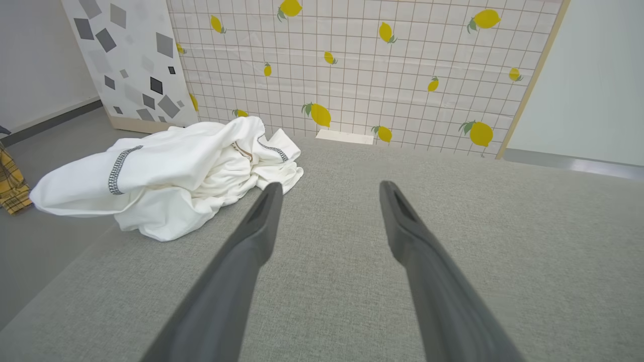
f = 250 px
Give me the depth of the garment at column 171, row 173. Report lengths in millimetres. 243
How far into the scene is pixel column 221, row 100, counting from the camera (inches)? 40.3
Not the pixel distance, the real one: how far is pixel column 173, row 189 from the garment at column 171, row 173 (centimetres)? 2.2
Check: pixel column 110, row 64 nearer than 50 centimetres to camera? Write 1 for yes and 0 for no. 0
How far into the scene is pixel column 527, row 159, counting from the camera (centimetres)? 100.6
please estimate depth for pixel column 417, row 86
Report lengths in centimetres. 81.8
